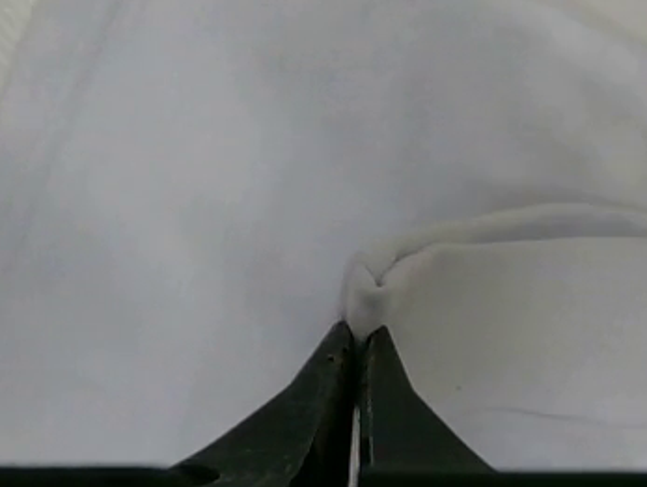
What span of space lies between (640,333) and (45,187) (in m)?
0.20

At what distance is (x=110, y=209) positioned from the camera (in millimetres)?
245

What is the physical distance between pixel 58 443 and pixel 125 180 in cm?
9.7

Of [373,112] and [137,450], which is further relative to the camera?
[137,450]

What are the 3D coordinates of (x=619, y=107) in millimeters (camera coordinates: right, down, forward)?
(102, -47, 242)

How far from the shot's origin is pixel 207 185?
24.4cm

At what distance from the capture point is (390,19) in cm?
23.4

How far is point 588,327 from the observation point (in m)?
0.24

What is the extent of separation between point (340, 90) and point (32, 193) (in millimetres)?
104

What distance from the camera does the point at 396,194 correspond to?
9.72 inches

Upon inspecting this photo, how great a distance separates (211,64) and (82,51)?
1.54 inches

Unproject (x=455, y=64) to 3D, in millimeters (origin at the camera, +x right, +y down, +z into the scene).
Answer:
(44, -59, 238)

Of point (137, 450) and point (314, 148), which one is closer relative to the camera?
point (314, 148)

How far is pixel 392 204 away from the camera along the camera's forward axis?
0.25 meters

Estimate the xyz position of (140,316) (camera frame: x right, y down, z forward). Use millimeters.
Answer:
(-61, 25, 254)

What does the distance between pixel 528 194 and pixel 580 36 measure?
0.06m

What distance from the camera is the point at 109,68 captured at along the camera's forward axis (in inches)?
9.24

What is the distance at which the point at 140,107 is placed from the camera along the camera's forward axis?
238 mm

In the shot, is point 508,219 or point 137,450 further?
point 137,450

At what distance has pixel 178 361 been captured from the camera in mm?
258

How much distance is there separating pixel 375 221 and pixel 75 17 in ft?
0.37
